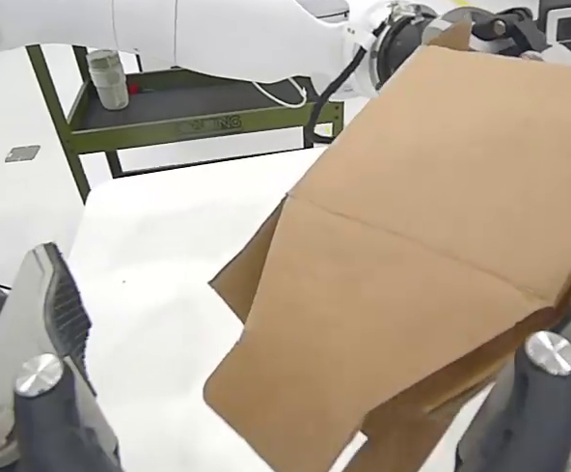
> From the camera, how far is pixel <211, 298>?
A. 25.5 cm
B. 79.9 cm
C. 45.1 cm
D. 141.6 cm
C.
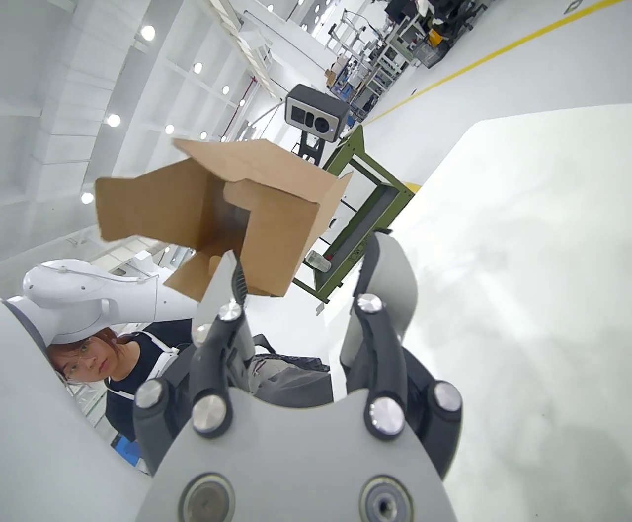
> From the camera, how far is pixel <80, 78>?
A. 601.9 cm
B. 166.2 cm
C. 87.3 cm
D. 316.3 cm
D.
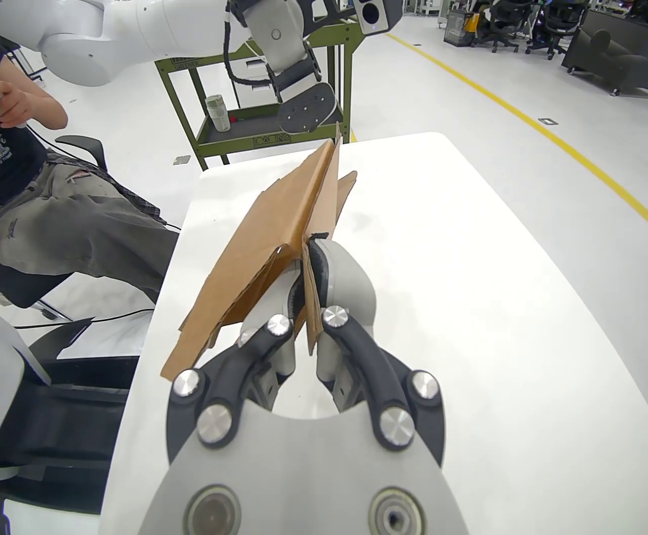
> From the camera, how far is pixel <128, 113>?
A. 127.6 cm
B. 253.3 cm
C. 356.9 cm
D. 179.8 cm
B.
